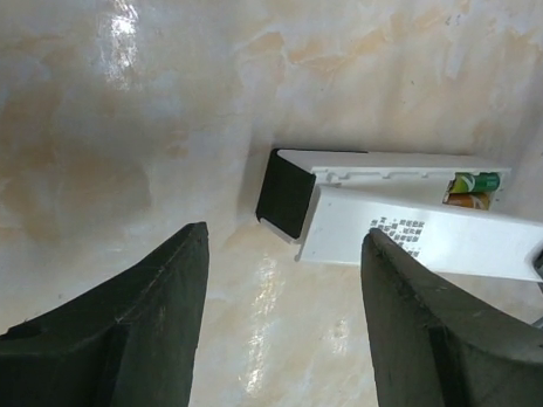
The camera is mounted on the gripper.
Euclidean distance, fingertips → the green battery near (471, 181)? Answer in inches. 5.1 in
